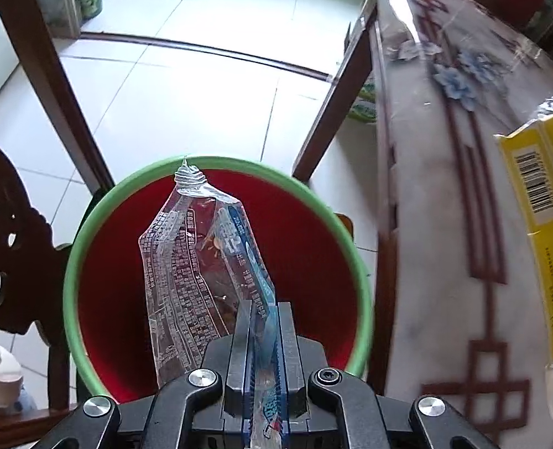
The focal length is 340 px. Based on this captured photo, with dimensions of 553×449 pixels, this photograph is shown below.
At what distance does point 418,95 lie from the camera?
28.7 cm

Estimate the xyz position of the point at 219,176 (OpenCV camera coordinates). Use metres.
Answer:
(-0.050, -0.042, 0.291)

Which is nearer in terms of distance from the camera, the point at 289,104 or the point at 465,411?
the point at 465,411

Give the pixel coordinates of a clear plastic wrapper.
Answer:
(196,277)

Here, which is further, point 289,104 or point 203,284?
point 289,104

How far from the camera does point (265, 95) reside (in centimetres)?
123.4

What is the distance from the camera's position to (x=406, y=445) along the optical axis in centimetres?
6.3

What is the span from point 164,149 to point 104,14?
3.170 ft

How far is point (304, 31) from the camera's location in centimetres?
149.1

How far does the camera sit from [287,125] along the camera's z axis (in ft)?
3.921

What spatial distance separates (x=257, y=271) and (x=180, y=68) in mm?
1315

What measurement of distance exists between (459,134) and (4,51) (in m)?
1.587

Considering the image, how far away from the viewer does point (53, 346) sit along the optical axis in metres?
0.330

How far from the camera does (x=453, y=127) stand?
0.874 ft

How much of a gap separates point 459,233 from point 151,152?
3.299ft

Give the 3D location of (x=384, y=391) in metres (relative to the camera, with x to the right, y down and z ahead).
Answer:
(0.070, 0.106, 0.191)

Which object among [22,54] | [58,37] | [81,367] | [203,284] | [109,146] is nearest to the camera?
[203,284]

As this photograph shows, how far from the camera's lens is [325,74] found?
136.7 cm
